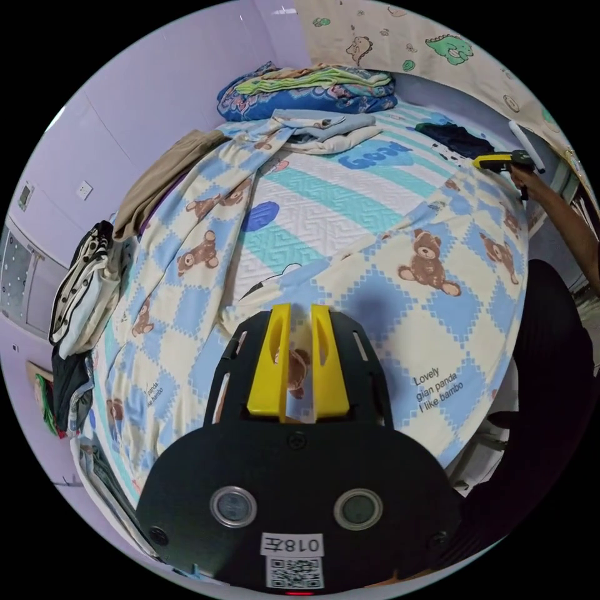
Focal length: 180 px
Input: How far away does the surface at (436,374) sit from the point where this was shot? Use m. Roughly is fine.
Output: about 0.22 m
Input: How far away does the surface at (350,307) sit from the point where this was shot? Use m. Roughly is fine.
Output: about 0.30 m
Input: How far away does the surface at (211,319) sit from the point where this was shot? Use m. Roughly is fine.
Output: about 0.33 m
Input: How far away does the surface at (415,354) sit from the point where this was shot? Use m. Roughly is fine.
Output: about 0.24 m
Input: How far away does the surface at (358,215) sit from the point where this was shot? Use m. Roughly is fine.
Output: about 0.38 m
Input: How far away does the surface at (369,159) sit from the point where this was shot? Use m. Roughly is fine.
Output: about 0.48 m
